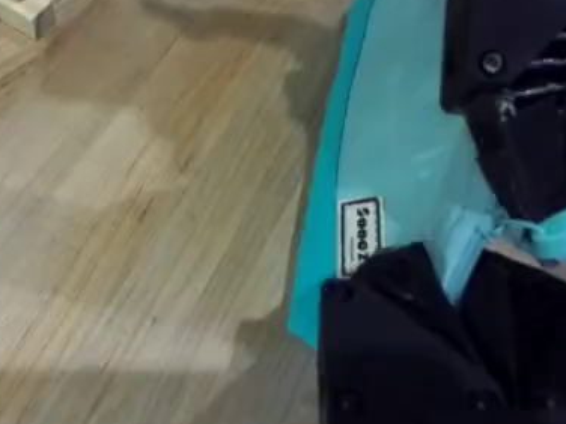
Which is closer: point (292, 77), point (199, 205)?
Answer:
point (199, 205)
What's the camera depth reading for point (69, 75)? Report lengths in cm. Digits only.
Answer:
27
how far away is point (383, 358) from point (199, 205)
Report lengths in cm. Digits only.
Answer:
15
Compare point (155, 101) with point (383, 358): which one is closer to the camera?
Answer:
point (383, 358)
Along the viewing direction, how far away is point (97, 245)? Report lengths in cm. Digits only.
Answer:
24
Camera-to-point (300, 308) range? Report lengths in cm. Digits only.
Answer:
23
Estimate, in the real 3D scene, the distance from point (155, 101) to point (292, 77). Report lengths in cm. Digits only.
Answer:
7
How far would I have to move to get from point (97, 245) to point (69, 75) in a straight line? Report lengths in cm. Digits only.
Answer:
9
